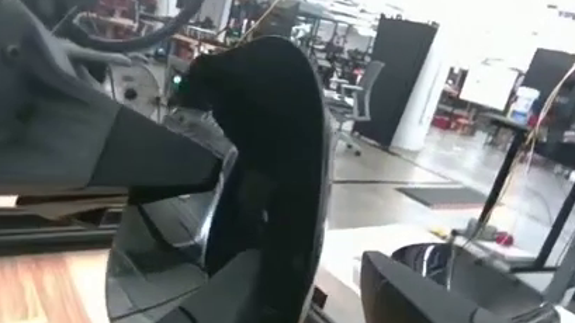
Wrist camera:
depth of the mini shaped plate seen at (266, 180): 13cm
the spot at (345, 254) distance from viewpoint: 29cm
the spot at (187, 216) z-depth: 15cm
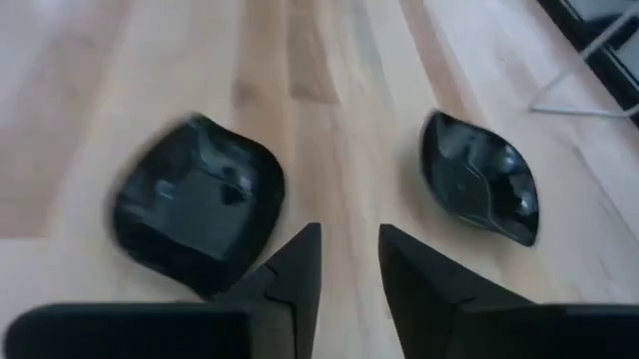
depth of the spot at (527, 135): 29cm
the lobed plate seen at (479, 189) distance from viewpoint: 22cm
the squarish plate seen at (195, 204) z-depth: 19cm
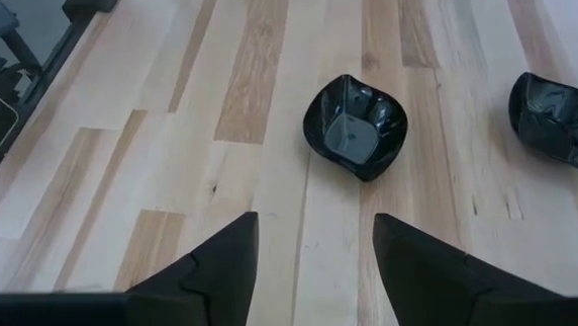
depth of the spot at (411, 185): 28cm
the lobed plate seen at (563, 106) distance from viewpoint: 29cm
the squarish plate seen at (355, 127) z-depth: 30cm
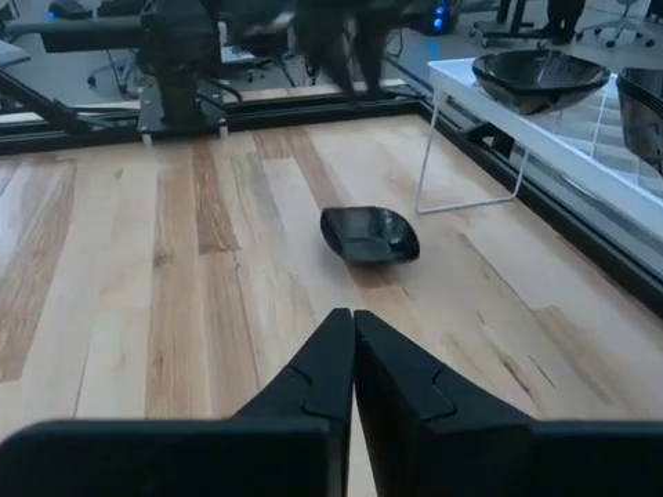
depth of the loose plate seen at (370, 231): 42cm
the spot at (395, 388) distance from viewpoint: 7cm
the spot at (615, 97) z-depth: 36cm
